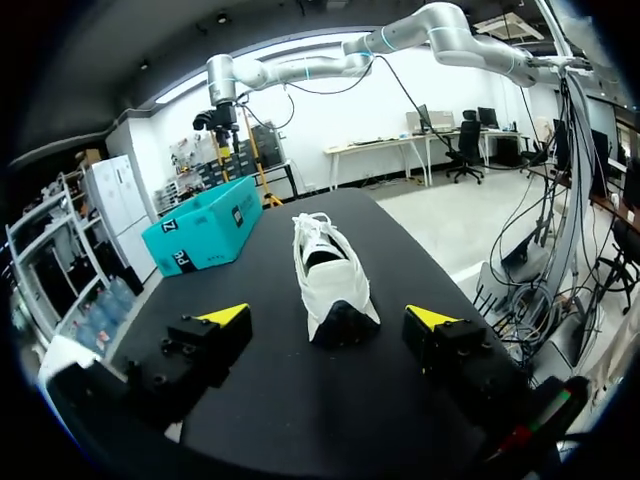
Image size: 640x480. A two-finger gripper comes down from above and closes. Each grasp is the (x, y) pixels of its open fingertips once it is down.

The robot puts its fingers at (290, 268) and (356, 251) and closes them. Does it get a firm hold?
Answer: Yes

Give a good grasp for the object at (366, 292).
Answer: [[290, 272], [358, 254]]

